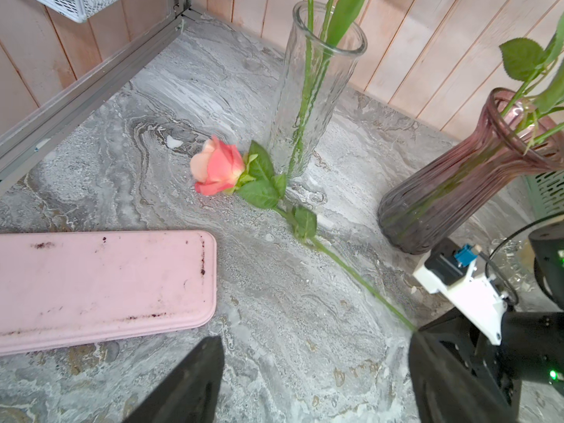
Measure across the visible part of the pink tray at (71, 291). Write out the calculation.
Actual span ≈ 9.2 cm
Opposite edges: (81, 232), (84, 344)
Apparent span = √((84 - 81)² + (344 - 232)²) = 112 px
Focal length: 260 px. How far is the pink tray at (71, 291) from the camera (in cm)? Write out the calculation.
Distance from the camera = focal length × actual span / apparent span = 260 × 9.2 / 112 = 21.4 cm
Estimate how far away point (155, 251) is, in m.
0.26
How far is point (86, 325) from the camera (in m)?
0.21
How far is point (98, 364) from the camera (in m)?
0.23
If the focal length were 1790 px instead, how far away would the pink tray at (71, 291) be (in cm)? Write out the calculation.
Distance from the camera = focal length × actual span / apparent span = 1790 × 9.2 / 112 = 147.0 cm
